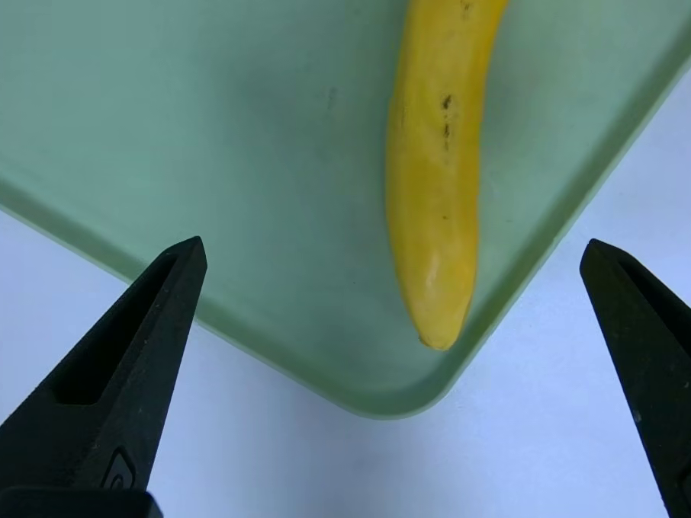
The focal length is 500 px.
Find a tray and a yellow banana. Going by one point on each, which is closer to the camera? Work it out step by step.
Tray: pixel (149, 123), depth ≈ 21.2 cm
Yellow banana: pixel (451, 25), depth ≈ 15.9 cm
Depths: 15.9 < 21.2
Answer: yellow banana
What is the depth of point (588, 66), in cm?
19.2
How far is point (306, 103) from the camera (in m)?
0.204
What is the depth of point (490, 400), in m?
0.234
